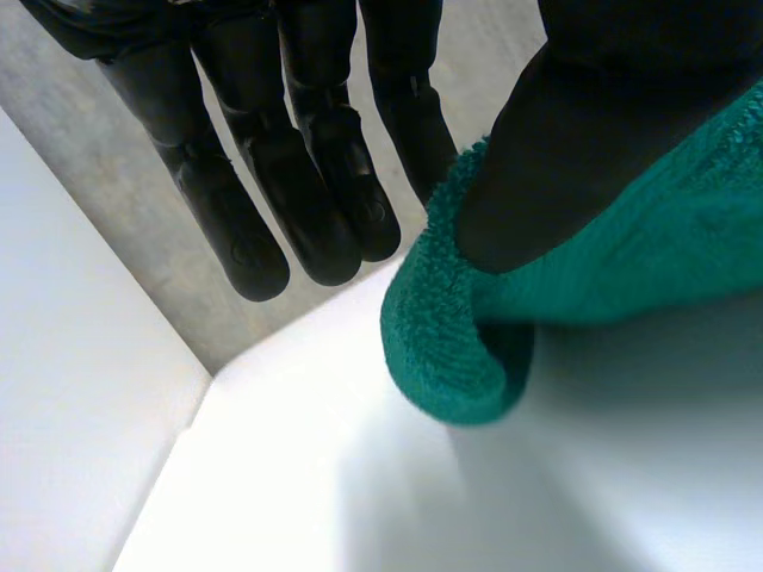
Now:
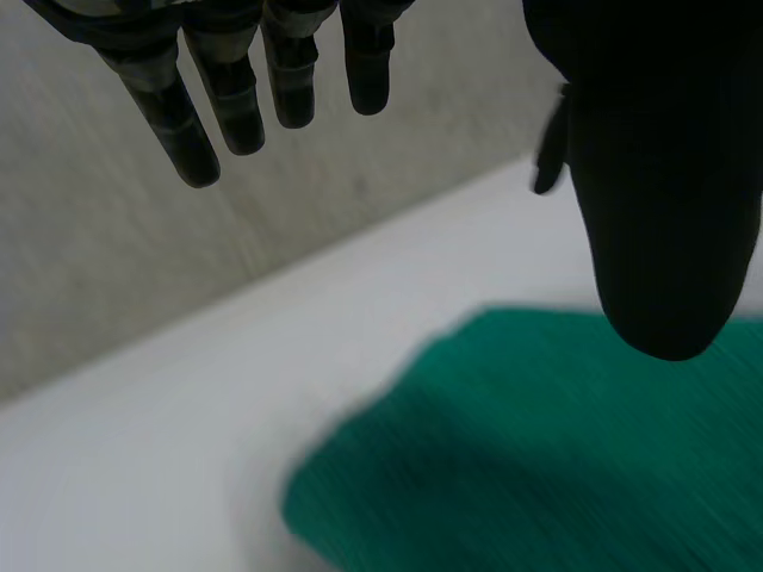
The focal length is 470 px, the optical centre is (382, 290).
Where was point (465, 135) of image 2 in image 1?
out of view
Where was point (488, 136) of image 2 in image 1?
out of view
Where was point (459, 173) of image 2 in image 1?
out of view
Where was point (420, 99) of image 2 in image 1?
out of view
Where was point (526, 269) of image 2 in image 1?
out of view
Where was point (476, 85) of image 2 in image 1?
out of view
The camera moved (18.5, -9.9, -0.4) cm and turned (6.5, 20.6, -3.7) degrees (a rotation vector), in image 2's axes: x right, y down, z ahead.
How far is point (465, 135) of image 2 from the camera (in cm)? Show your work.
Match in image 1: out of view, so can't triangulate
Depth ~ 83.0 cm
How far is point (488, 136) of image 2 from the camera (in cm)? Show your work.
Match in image 1: out of view, so can't triangulate
Depth ~ 85.2 cm
